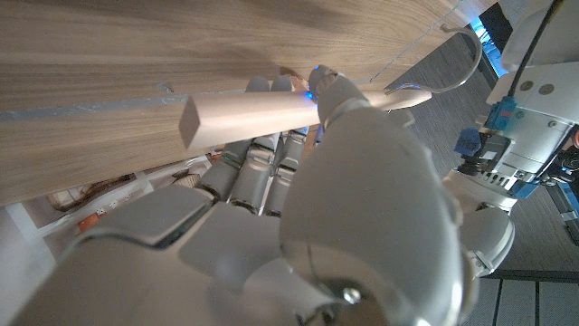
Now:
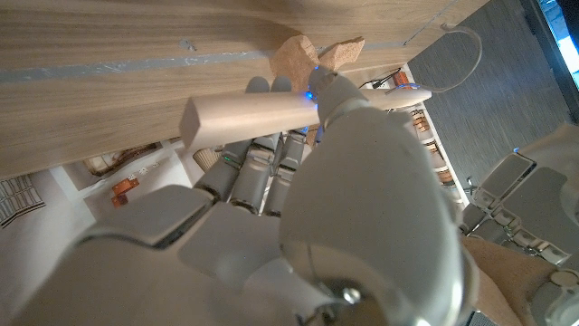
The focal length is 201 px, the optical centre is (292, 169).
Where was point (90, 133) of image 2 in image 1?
[56, 169]
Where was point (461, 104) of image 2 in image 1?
[428, 130]
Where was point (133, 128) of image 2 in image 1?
[105, 161]
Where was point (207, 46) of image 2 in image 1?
[184, 88]
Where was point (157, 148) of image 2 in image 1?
[131, 180]
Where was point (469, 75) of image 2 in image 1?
[432, 104]
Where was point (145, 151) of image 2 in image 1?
[116, 184]
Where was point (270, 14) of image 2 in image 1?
[244, 61]
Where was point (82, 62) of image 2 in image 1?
[55, 105]
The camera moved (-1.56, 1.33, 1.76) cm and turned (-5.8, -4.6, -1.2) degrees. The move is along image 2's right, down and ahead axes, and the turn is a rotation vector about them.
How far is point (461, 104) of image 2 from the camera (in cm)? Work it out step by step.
In image 1: (428, 130)
Lens distortion: small
Without the rotation = (428, 130) rotated by (5.8, 4.6, 1.2) degrees = (458, 109)
Disparity in y = 109 - 104 = 5 px, too small to triangulate
Depth ≈ 161.2 cm
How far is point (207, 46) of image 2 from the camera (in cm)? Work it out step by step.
In image 1: (184, 88)
Lens distortion: small, but non-square pixels can throw off triangulation
Depth ≈ 28.1 cm
